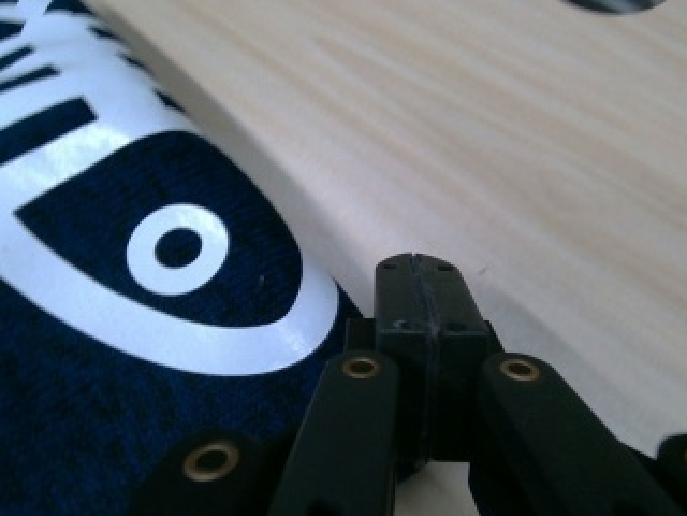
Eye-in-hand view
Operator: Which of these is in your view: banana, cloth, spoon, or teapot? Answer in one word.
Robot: Cloth
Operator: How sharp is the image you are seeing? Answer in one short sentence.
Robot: The image is somewhat soft and grainy, with the far parts blurred.
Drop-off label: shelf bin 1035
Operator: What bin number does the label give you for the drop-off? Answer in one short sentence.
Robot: The label gives bin number 1035.
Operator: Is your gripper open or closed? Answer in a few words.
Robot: It looks closed.
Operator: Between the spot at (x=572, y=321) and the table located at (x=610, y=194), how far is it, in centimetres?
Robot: Straight line: 4.2 cm.
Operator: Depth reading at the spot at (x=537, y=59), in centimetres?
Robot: 15.7 cm, roughly.
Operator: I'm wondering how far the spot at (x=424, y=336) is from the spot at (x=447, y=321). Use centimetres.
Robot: About 0.5 cm.
